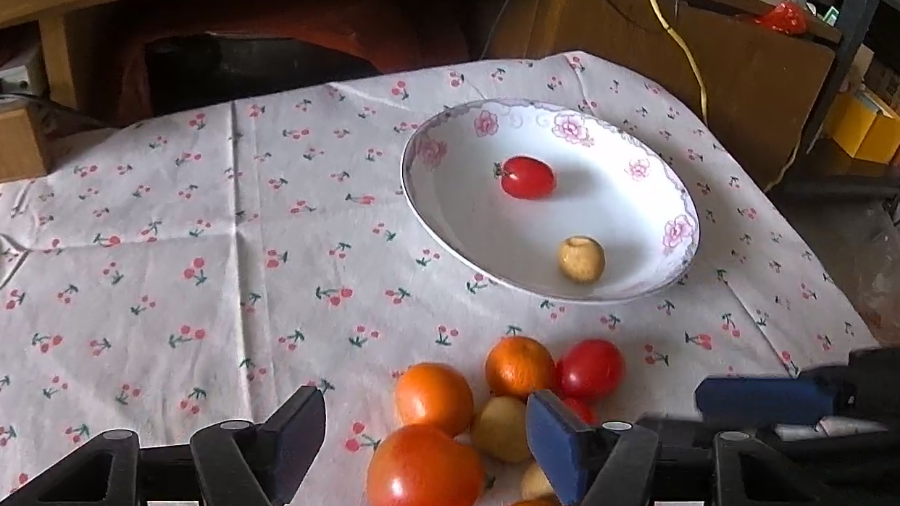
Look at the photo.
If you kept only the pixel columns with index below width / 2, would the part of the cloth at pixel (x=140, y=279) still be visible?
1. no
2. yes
2.

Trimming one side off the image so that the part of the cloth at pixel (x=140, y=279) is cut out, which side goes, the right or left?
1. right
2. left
2.

